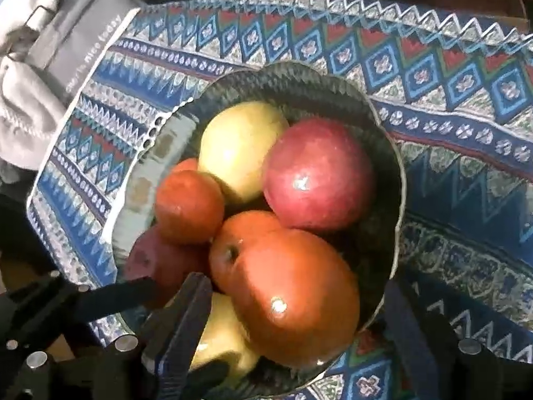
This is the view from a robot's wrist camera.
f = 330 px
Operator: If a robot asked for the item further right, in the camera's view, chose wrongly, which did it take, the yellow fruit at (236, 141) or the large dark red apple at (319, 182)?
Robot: the yellow fruit
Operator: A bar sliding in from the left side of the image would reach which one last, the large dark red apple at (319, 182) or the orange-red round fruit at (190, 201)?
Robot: the large dark red apple
